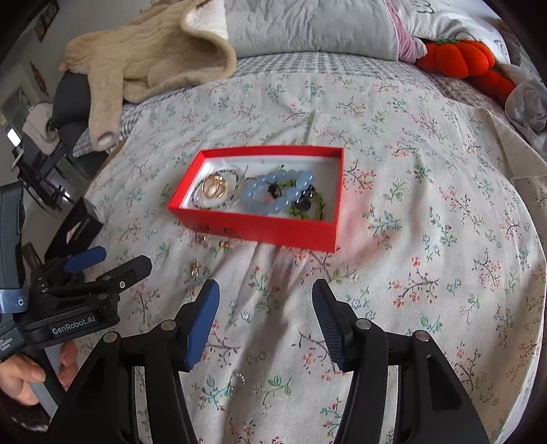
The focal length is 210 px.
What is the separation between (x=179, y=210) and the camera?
0.702 feet

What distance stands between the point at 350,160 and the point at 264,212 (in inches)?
5.86

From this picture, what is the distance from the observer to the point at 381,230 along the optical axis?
201 mm

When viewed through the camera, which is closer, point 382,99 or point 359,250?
point 359,250

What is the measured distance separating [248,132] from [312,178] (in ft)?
0.757

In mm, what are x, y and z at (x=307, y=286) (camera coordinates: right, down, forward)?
(37, 51, 186)

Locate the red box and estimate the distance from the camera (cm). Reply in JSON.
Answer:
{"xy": [260, 227], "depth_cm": 19.6}

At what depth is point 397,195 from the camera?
216mm

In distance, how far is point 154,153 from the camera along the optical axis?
0.374 m

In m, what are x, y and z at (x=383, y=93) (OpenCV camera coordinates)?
(0.231, -0.273, 0.304)

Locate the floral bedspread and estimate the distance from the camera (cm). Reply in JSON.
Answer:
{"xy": [427, 239], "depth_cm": 17.6}

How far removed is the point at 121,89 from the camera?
0.603m

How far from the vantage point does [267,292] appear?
203 mm

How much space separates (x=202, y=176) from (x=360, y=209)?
0.642 feet

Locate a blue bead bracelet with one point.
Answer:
[279, 193]

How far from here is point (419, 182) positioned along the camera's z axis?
21.3cm

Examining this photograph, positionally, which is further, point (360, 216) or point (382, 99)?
point (382, 99)

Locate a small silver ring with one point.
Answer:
[238,380]

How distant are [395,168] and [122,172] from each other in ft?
1.706

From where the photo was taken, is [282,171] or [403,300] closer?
[403,300]

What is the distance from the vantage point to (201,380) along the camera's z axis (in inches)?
6.27
